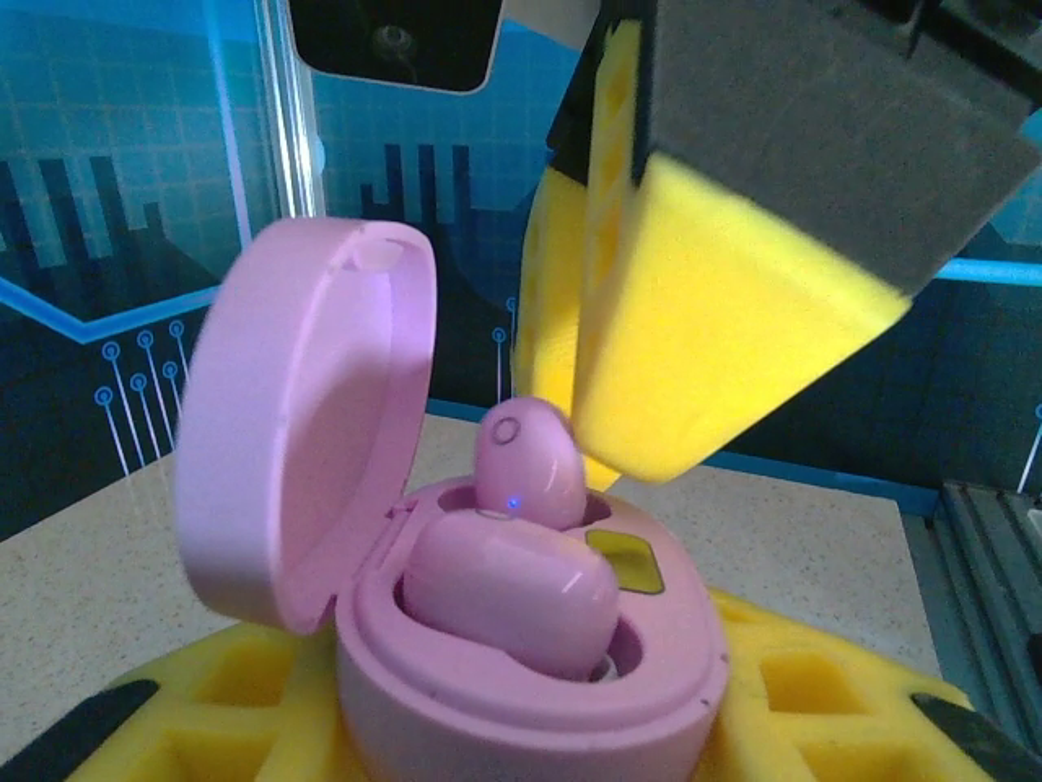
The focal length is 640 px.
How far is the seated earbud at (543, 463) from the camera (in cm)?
8.5
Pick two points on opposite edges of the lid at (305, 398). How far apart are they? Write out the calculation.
Real size ≈ 4.5 cm
Edge pixels: (261, 622), (341, 221)
Size in pixels = sqrt((341 - 261)^2 + (622 - 221)^2) = 409 px
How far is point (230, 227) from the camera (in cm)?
69.7
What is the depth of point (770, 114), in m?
0.07
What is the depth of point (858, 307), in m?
0.07
